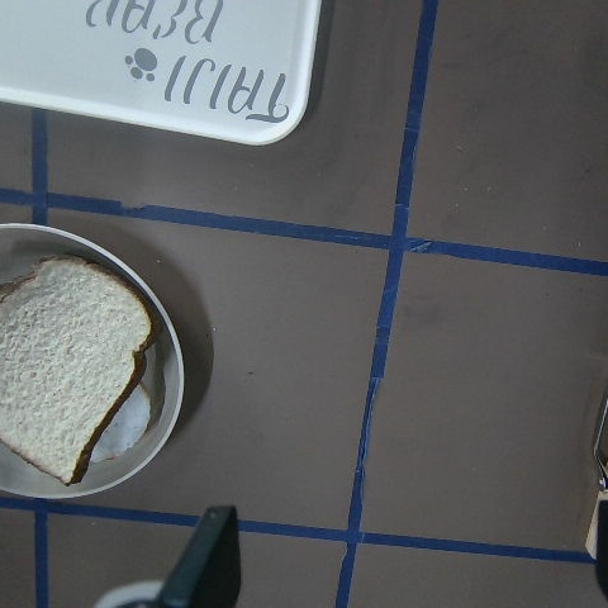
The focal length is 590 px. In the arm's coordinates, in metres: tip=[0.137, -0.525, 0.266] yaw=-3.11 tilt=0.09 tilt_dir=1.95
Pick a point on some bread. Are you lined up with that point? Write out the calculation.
Bread: at (53, 364)
Where the gripper would land: (375, 311)
Gap right in the image ≈ -0.220 m
Gap up in the image ≈ -0.023 m
Image right, in the arm's axes = (cos(yaw), sin(yaw)) = (cos(-3.11), sin(-3.11)) = (-1.000, -0.032)
Image up, in the arm's axes = (-sin(yaw), cos(yaw)) = (0.032, -1.000)
Move = gap right * image right + gap up * image up = -0.220 * (-1.000, -0.032) + (-0.023) * (0.032, -1.000) = (0.219, 0.030) m
Goal = tip + move = (0.137, -0.525) + (0.219, 0.030) = (0.356, -0.495) m
Length of the move = sqrt(0.219^2 + 0.030^2) = 0.221 m
Lined up (within 0.02 m)? 0.221 >= 0.02, so no
